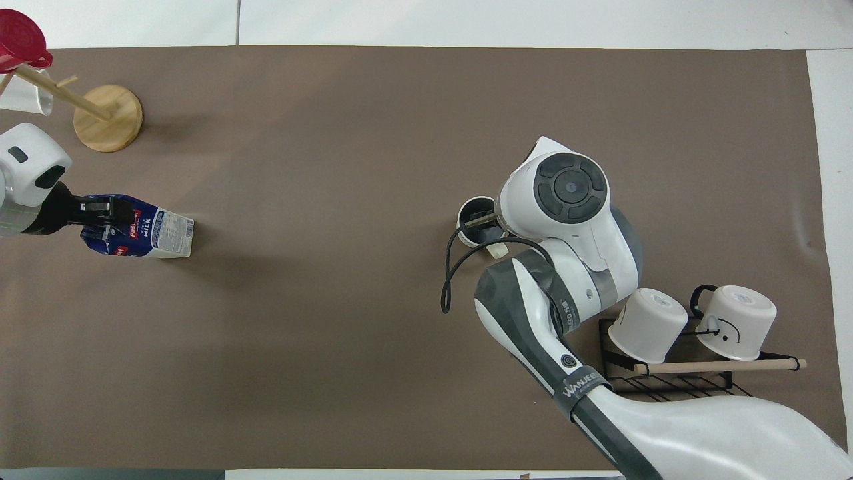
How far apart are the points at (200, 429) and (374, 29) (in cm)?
81.8
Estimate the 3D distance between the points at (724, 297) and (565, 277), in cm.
42.3
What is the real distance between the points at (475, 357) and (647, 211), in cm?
42.2
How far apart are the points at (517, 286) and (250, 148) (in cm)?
63.8
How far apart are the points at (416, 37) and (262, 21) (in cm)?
30.8
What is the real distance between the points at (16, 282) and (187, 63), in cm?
51.8
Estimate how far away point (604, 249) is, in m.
0.446
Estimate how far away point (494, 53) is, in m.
0.892
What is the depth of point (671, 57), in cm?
89.0
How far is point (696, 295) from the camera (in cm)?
83.2
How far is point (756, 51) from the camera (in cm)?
88.7
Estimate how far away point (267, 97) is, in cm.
88.6
